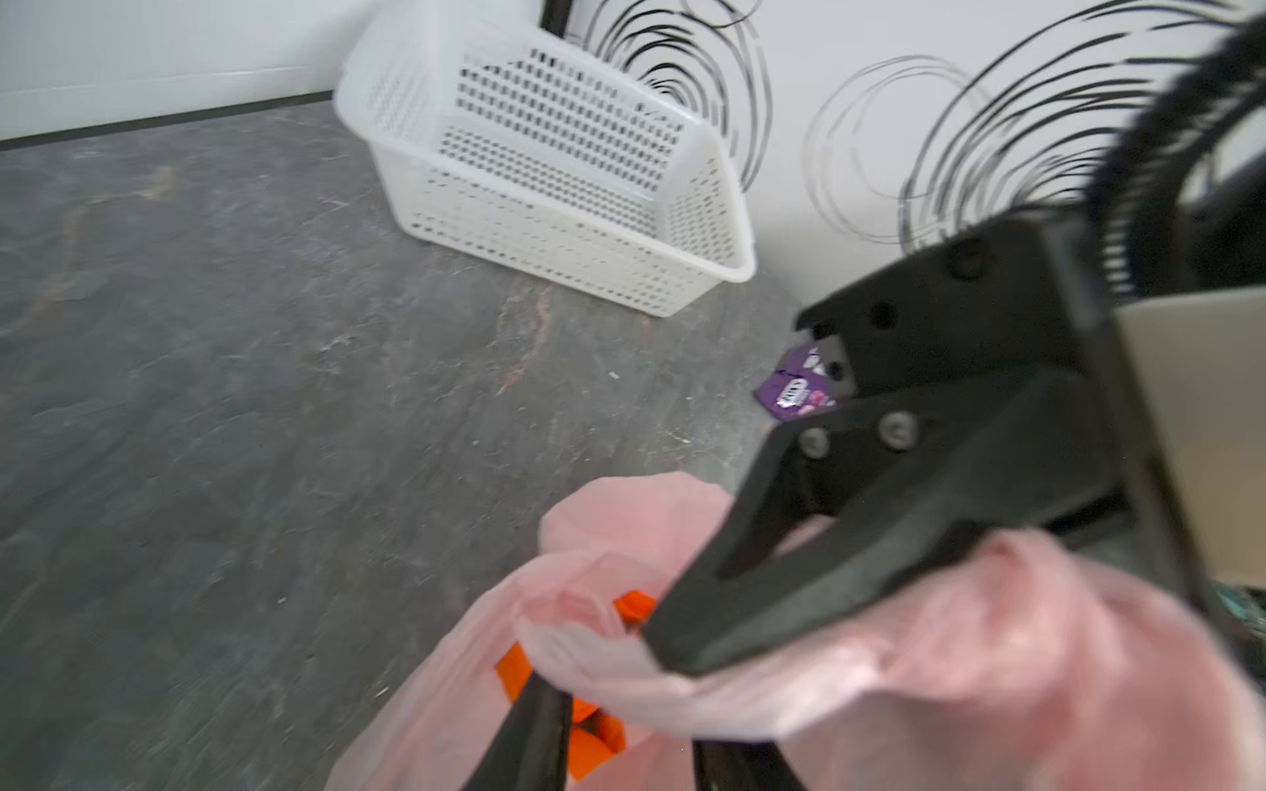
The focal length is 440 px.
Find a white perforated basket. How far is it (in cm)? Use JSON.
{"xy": [542, 169], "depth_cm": 51.9}
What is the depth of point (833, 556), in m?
0.067
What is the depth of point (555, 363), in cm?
39.7
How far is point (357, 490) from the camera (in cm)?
28.2
